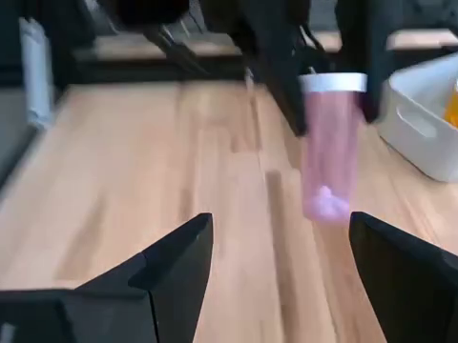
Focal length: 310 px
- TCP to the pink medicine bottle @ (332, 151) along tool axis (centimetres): 3.4
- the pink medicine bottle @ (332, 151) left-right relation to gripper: right
